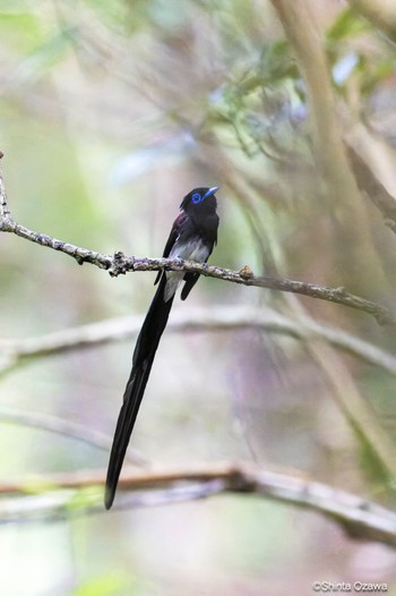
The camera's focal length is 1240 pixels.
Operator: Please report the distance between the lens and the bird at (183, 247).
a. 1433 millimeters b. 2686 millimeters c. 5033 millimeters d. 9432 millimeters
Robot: a. 1433 millimeters
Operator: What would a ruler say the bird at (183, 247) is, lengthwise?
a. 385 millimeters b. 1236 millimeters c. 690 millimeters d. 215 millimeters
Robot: a. 385 millimeters
